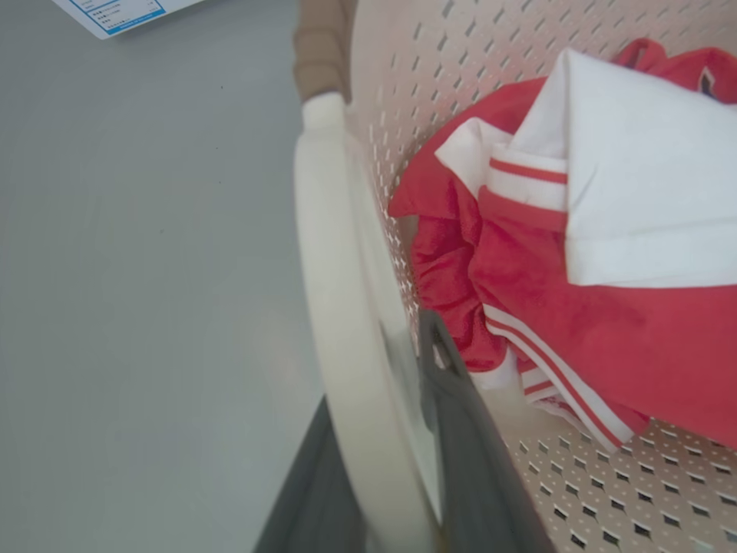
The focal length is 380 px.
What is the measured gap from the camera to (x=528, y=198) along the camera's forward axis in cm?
15.0

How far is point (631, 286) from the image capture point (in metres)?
0.146

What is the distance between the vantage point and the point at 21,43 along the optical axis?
426 millimetres

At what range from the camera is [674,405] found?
0.461ft

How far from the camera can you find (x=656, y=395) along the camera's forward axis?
14.4cm

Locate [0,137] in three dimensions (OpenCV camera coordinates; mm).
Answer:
(-383, -144, 421)

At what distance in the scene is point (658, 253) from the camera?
139 mm

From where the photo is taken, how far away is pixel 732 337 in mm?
134

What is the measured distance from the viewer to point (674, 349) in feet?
0.464

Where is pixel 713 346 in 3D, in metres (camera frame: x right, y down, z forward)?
(0.139, 0.028, 0.137)

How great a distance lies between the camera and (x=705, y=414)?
0.137 m

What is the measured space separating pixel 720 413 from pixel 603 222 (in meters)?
0.092

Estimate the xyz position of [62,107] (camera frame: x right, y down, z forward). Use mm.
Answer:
(-315, -175, 417)
